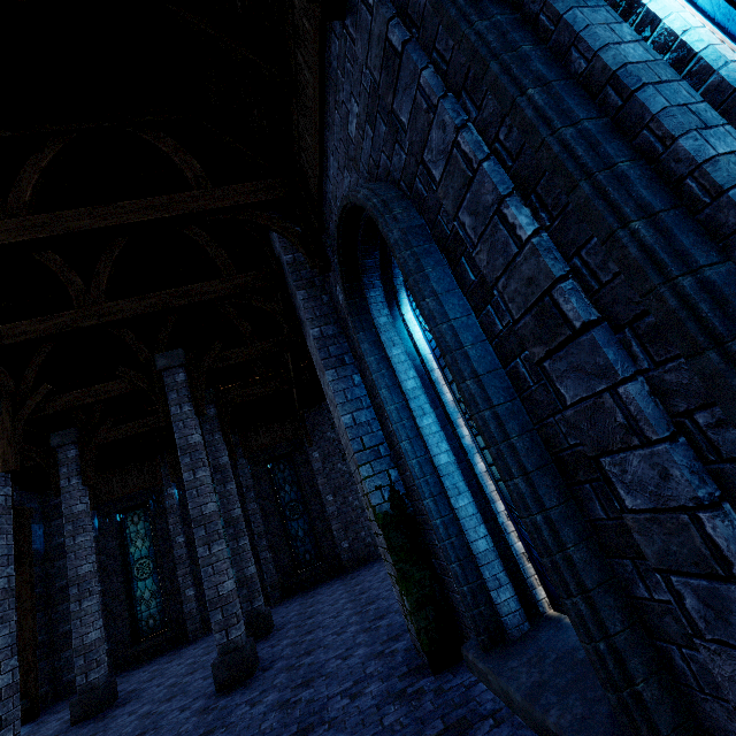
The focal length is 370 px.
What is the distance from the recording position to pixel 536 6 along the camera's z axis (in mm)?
1323

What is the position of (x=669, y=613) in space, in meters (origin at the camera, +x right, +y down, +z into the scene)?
(1.31, 1.07, 1.60)

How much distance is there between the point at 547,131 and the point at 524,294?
0.74 metres

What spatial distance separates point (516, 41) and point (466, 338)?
1382 millimetres

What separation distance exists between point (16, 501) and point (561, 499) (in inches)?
709

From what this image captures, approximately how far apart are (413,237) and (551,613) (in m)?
3.35

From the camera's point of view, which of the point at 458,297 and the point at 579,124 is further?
the point at 458,297

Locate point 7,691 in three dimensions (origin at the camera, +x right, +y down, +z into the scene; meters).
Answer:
(-6.46, 5.80, 6.60)

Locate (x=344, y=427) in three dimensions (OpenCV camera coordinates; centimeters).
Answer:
(-36, 89, 554)

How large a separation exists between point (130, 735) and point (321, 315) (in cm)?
815

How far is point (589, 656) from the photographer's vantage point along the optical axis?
1.77 metres

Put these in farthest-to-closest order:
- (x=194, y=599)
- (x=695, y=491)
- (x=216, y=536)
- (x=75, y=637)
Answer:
(x=194, y=599) → (x=75, y=637) → (x=216, y=536) → (x=695, y=491)

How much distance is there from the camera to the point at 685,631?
1.55 m

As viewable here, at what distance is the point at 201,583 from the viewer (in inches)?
561

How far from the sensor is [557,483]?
6.55 ft

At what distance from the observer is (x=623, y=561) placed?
69.5 inches

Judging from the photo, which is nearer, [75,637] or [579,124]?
[579,124]

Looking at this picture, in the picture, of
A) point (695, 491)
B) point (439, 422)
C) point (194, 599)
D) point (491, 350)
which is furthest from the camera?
point (194, 599)

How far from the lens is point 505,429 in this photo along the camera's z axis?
208 centimetres

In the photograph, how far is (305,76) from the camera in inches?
159

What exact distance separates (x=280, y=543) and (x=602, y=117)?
54.7 ft

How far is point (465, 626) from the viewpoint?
173 inches

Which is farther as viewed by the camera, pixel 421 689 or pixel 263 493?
pixel 263 493
